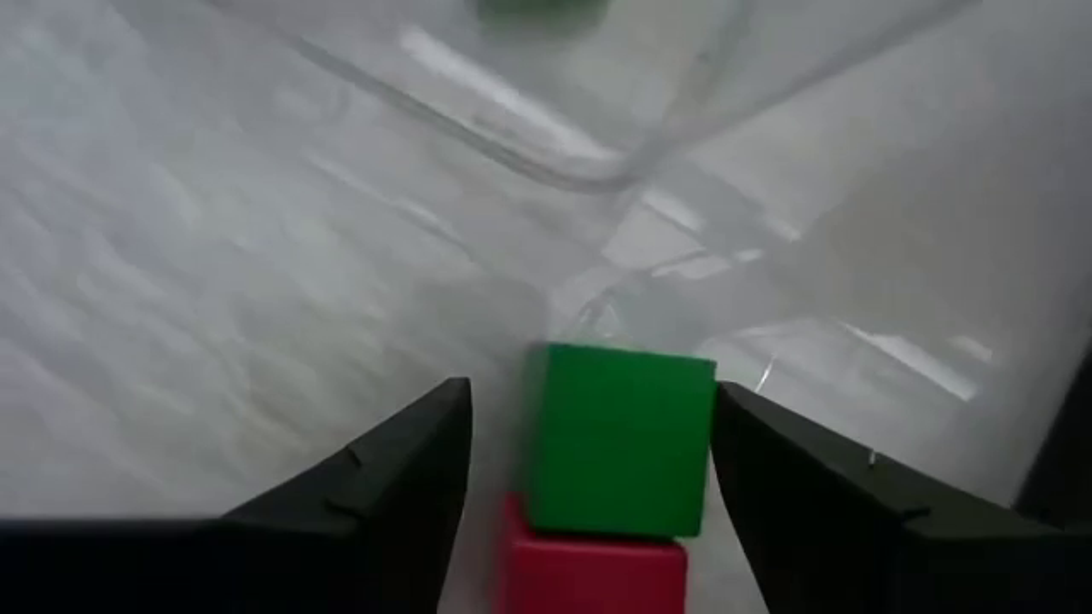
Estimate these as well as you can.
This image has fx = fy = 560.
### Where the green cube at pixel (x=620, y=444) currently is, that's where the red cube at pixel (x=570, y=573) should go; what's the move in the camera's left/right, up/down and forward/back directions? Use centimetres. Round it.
1 to the right, then 2 up, then 0 forward

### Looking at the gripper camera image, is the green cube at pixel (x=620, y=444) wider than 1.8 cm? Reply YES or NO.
YES

